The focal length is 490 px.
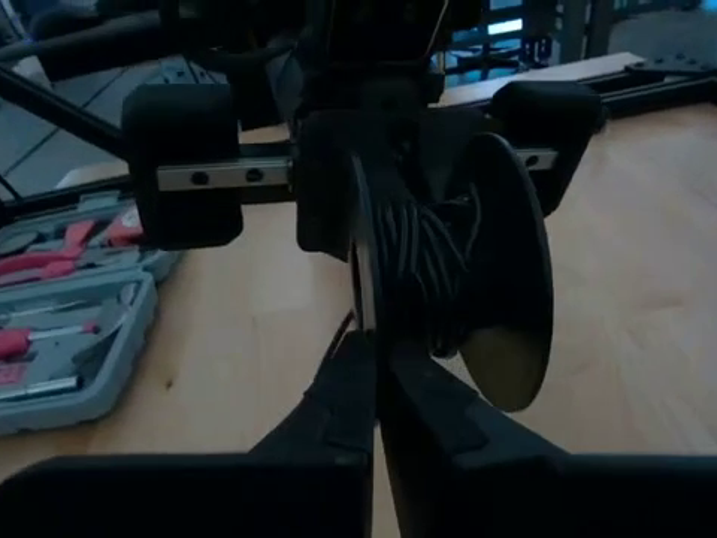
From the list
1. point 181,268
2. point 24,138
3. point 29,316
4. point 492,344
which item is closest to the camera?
point 492,344

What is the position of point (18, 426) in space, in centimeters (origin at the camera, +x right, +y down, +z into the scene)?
(-19.4, 9.0, 26.5)

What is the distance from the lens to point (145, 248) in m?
0.394

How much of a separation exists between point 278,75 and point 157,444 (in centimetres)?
20.6

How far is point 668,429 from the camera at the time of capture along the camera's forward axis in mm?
222

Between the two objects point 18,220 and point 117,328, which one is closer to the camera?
point 117,328

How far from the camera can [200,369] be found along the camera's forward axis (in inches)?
11.65

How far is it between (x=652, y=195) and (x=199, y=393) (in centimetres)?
34.5

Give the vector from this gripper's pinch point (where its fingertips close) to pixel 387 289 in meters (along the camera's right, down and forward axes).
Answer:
(0.003, -0.014, 0.015)

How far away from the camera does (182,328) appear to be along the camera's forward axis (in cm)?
33.0

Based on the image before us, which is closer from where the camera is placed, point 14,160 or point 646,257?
point 646,257

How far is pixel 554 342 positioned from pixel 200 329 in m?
0.222

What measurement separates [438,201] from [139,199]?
0.108m

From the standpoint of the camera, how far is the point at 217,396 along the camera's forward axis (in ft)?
0.910

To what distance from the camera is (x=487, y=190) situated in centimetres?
13.8

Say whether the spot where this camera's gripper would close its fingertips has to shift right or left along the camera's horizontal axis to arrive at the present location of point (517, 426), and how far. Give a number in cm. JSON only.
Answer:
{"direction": "right", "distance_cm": 1.7}

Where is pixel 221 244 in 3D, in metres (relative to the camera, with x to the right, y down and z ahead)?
(-0.057, -0.010, 0.201)

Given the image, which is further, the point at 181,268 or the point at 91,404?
the point at 181,268

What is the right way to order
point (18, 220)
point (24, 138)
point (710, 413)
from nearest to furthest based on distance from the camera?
point (710, 413)
point (18, 220)
point (24, 138)

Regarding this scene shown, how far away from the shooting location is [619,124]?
46.2 centimetres

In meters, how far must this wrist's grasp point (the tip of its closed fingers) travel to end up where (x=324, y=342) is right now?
0.193

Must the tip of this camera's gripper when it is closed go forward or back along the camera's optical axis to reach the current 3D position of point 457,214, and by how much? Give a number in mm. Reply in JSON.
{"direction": "forward", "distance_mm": 37}

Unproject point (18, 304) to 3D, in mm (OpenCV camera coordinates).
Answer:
(-255, 26, 349)

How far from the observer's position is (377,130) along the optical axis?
16.9cm

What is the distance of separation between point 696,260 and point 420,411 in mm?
305

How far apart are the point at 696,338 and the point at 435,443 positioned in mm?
255

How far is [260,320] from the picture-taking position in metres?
0.325
